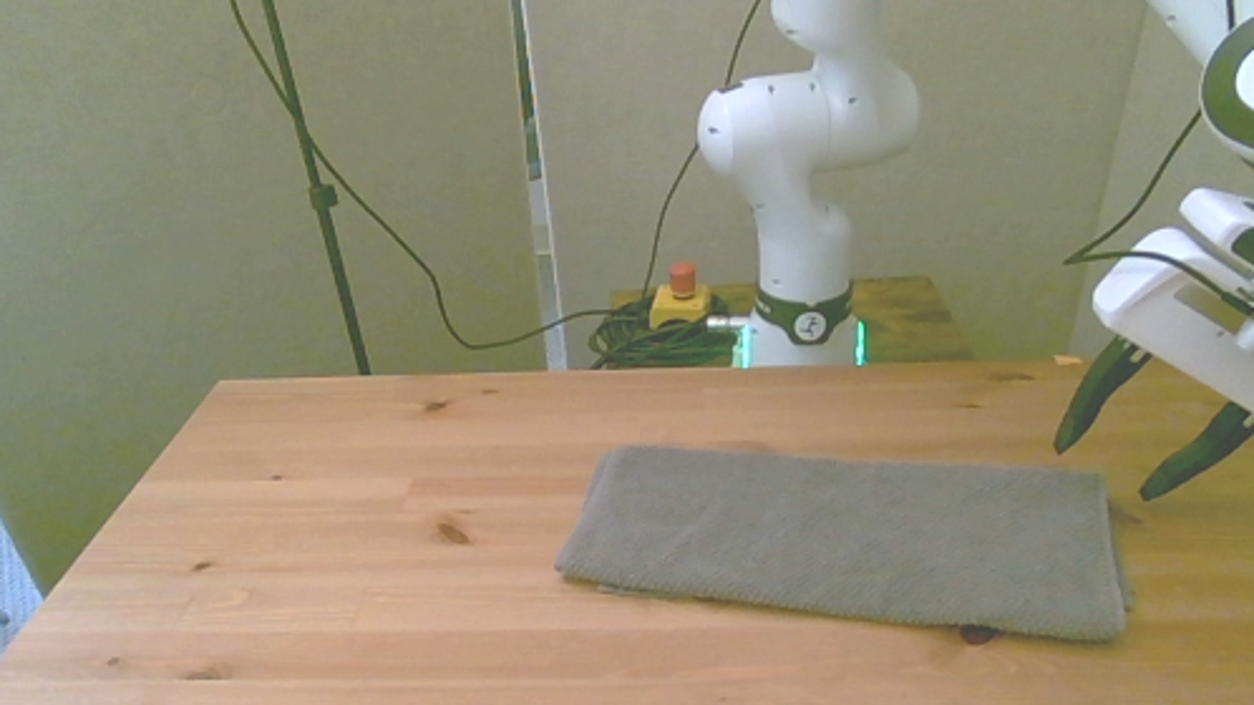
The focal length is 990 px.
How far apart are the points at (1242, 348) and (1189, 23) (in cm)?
26.0
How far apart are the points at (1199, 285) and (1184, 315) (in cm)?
2.2
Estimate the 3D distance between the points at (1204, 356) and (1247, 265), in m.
0.07
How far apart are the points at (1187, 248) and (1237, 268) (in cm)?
3.5
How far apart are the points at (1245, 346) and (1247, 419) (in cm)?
6.7
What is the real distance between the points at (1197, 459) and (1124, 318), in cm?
14.5
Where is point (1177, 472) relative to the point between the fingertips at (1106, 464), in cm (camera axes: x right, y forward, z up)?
4.7, -1.2, -0.5
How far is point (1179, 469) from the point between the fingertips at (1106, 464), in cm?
5.0
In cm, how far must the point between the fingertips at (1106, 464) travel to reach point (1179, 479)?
5.3
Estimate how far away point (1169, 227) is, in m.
0.67
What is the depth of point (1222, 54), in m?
0.64
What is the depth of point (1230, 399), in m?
0.73
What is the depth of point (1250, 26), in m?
0.63
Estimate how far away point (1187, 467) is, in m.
0.74
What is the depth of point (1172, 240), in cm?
65.1
